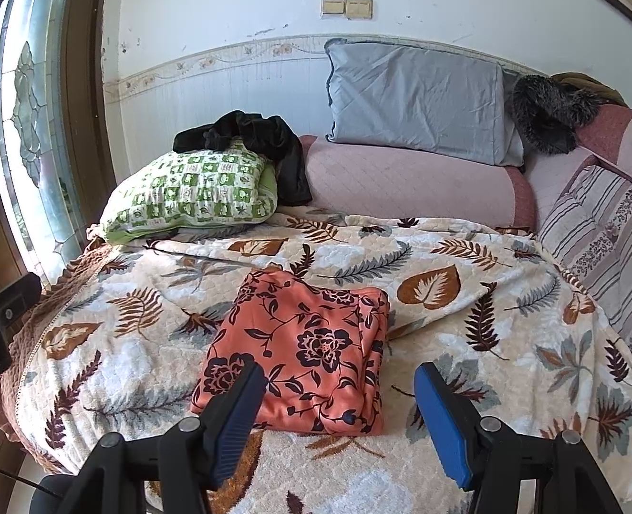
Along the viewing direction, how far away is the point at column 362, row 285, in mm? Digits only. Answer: 560
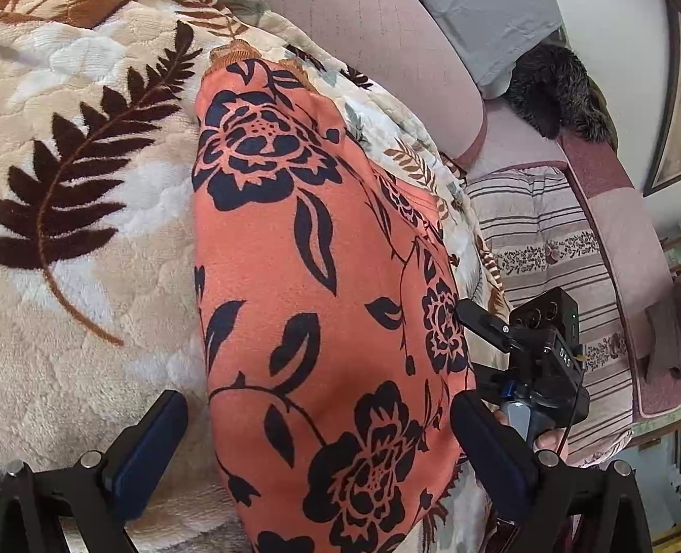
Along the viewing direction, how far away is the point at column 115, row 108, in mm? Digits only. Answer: 113
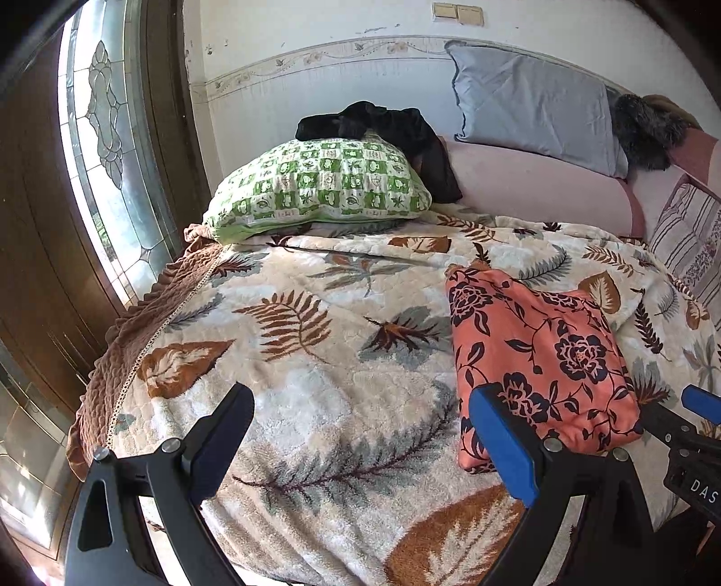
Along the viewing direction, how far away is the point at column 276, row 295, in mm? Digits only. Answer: 435
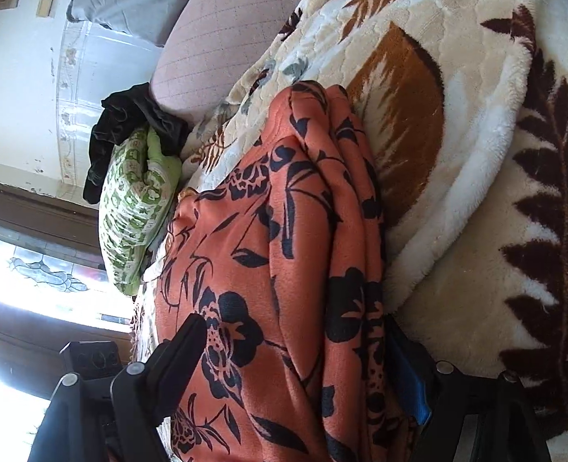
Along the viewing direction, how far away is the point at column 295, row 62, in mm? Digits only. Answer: 243
